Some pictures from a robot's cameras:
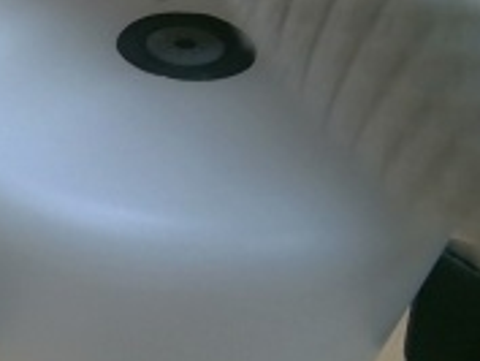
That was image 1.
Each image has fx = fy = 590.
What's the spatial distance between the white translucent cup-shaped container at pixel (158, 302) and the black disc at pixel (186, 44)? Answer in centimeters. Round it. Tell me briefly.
Roughly 3 cm in a straight line.
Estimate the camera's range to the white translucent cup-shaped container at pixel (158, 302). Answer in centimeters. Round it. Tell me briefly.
I'd estimate 6 cm.
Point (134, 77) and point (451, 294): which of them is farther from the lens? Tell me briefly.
Point (451, 294) is the farther one.
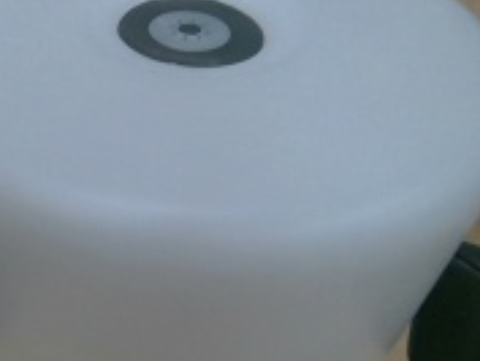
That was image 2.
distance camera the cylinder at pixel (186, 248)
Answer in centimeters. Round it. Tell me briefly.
The depth is 5 cm.
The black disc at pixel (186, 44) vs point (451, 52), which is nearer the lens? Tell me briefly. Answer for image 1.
Point (451, 52), by the look of it.
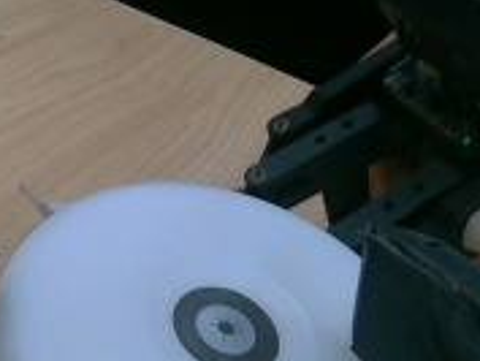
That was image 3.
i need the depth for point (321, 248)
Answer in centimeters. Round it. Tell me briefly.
11 cm, roughly.
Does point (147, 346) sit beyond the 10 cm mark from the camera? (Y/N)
N
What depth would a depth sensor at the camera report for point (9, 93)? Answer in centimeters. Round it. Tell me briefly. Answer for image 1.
It's about 6 cm away.
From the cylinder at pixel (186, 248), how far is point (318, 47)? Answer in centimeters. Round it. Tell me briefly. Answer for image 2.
Roughly 3 cm in a straight line.
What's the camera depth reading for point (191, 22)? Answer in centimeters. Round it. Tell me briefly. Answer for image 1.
Depth: 8 cm.
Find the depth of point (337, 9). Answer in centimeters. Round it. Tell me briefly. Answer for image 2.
Around 8 cm.
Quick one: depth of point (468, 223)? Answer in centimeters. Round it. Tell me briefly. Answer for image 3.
Somewhere near 17 cm.
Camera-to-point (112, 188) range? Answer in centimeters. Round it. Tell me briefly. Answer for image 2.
5 cm from the camera.
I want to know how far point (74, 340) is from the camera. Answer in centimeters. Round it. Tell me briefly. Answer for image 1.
Depth: 6 cm.
